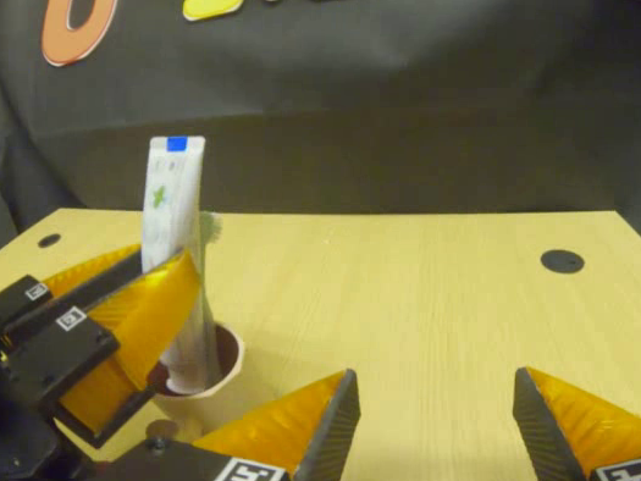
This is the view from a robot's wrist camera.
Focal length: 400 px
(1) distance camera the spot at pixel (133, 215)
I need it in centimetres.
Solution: About 68.7 cm
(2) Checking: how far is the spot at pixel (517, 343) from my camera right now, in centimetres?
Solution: About 30.6 cm
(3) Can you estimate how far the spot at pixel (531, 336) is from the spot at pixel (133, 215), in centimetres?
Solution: About 67.8 cm
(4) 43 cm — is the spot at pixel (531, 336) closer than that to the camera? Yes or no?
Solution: Yes
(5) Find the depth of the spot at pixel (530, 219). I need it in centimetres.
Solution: About 50.6 cm
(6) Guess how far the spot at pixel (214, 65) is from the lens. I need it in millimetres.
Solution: About 512 mm
